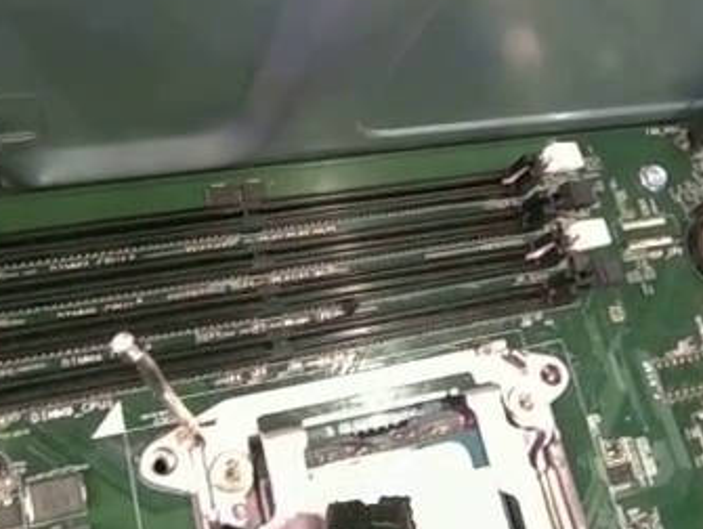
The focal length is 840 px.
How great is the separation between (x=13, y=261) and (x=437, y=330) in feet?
0.318

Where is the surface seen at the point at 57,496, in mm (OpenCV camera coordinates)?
(-56, 44, 158)

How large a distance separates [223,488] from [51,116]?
3.26 inches

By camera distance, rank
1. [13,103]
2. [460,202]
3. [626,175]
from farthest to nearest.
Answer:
[626,175] > [460,202] > [13,103]

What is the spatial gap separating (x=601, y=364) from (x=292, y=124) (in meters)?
0.098

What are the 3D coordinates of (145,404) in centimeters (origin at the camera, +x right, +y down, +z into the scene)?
(-4.3, 2.9, 17.6)

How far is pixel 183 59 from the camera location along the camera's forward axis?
0.511 ft

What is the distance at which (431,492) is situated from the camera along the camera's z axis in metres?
0.182

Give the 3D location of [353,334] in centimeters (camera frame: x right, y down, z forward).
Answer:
(0.0, 1.6, 19.3)

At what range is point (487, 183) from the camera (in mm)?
216

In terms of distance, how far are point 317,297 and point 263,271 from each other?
14 millimetres

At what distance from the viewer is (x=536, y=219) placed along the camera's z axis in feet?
0.697

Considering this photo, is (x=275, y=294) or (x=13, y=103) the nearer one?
(x=13, y=103)

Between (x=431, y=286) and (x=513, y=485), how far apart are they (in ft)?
0.160

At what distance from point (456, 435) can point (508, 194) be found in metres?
0.065

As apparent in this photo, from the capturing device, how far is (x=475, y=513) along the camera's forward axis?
0.183m

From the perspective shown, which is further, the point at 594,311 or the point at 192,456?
the point at 594,311

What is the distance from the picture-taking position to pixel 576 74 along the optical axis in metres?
0.202

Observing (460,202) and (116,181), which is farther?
(460,202)

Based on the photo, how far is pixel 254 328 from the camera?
187 mm

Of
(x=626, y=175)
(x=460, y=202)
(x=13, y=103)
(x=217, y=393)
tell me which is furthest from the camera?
(x=626, y=175)

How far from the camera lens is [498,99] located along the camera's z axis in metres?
0.205

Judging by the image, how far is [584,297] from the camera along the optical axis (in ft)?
0.718
